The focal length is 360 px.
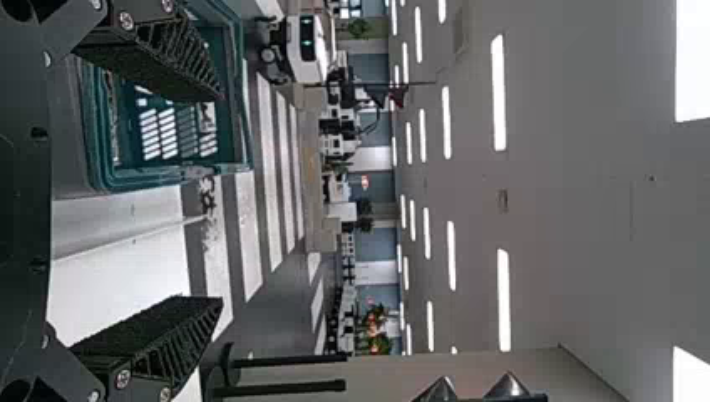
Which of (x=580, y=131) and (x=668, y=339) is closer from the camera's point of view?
(x=668, y=339)

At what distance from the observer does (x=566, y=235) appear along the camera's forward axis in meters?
2.90

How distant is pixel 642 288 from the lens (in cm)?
212.8

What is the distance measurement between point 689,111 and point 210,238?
111.70 inches

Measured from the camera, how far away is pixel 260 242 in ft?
12.20

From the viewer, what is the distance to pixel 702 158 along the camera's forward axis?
1720 mm

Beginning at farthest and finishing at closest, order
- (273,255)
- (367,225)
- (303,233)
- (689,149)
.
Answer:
(367,225) → (303,233) → (273,255) → (689,149)

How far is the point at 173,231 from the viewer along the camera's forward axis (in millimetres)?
596

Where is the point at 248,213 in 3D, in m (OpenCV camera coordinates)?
(-0.994, 0.134, 3.393)

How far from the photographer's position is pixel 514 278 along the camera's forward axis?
392.7 centimetres

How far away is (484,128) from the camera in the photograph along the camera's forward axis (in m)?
4.64

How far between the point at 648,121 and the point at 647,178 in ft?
1.05

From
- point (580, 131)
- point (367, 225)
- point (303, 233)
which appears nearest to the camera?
point (580, 131)

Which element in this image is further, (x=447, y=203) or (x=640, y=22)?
(x=447, y=203)

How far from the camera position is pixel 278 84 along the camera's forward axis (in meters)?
4.72

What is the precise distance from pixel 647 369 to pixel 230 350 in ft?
8.91

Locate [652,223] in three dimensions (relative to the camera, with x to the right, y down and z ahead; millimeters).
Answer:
(1677, 138, 2030)

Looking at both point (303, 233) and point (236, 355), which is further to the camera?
point (303, 233)

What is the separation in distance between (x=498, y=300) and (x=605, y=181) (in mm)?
2447

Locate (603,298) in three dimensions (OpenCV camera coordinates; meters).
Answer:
(1.712, 0.689, 2.481)

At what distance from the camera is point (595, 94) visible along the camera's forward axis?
8.112 ft

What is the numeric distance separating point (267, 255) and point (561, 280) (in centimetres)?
282.6

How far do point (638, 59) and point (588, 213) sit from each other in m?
1.05
